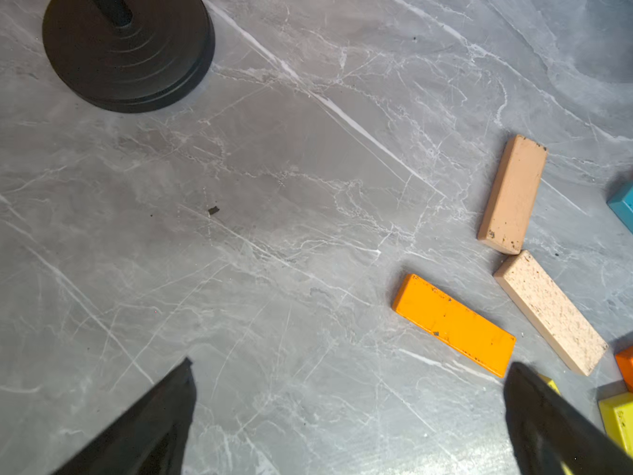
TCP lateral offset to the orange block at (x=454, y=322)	Right by 70 mm.
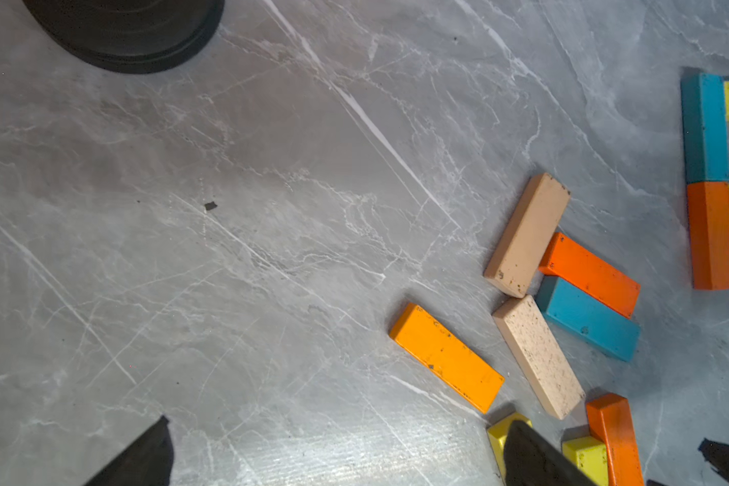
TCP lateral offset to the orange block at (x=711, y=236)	Right by 324 mm.
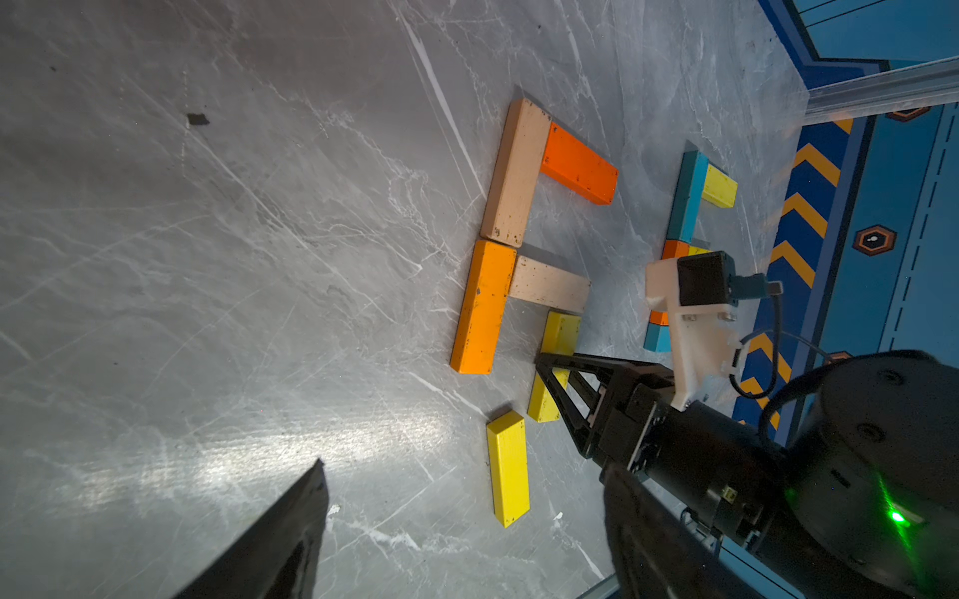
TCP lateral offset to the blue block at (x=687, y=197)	Right by 238 mm.
